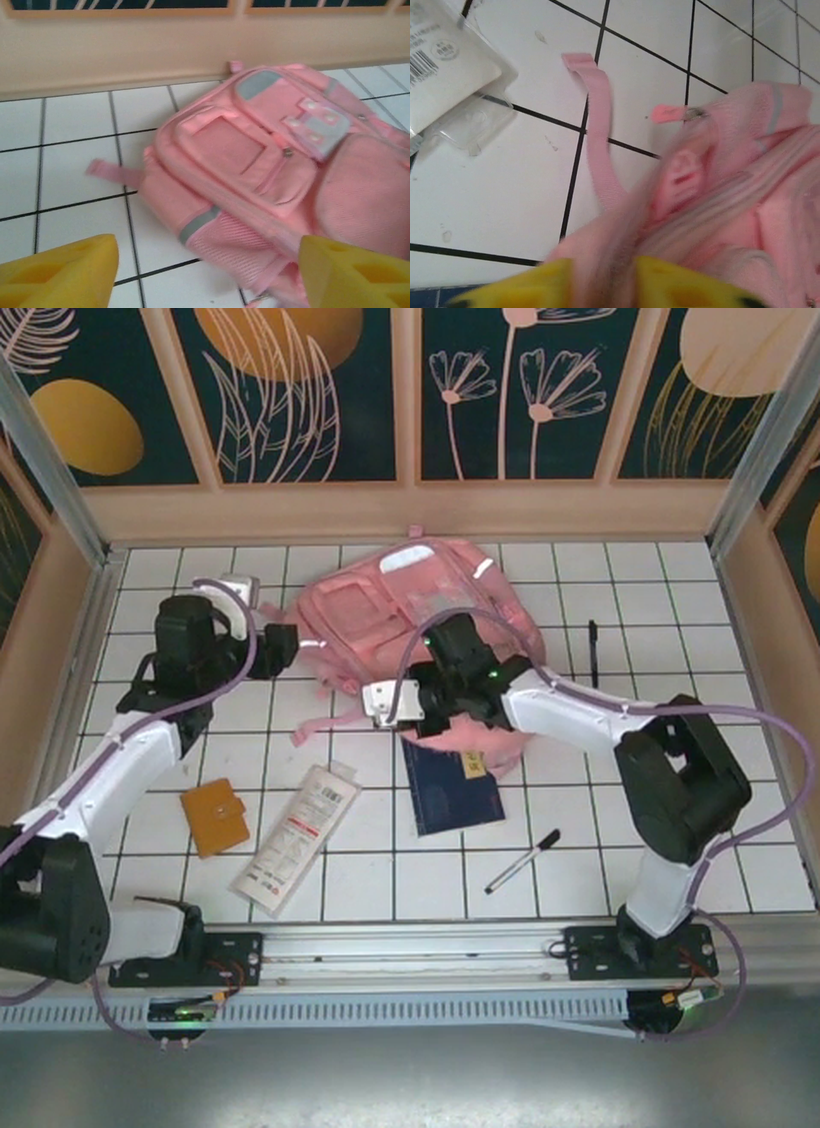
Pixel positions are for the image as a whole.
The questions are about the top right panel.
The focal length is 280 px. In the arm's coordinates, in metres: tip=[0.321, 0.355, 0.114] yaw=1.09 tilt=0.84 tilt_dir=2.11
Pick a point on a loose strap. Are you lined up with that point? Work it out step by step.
Loose strap: pixel (600, 159)
Where the gripper would land, going straight down: (525, 254)
Offset right in the picture ≈ 0.054 m
Offset up in the picture ≈ 0.068 m
Picture right, in the arm's axes = (cos(yaw), sin(yaw)) = (cos(1.09), sin(1.09)) = (0.462, 0.887)
Picture up, in the arm's axes = (-sin(yaw), cos(yaw)) = (-0.887, 0.462)
Move = offset right × picture right + offset up × picture up = 0.054 × (0.462, 0.887) + 0.068 × (-0.887, 0.462) = (-0.035, 0.079) m
New position = tip + move = (0.321, 0.355) + (-0.035, 0.079) = (0.286, 0.434) m
Length of the move = √((-0.035)² + 0.079²) = 0.086 m
Lined up (within 0.02 m)? 0.086 ≥ 0.02, so no
